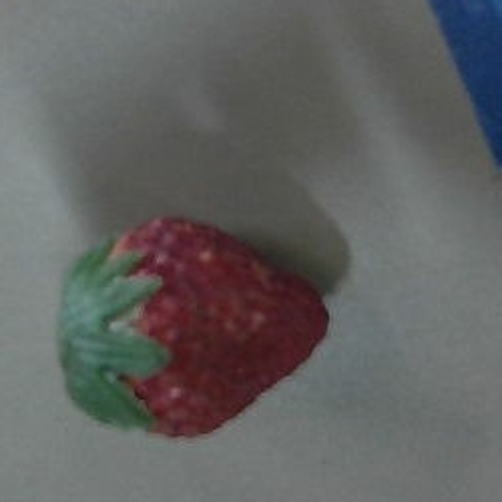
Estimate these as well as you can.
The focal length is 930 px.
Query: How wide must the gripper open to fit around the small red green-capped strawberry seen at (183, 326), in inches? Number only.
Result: 1.4
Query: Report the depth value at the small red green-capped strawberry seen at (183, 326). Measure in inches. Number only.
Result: 5.4
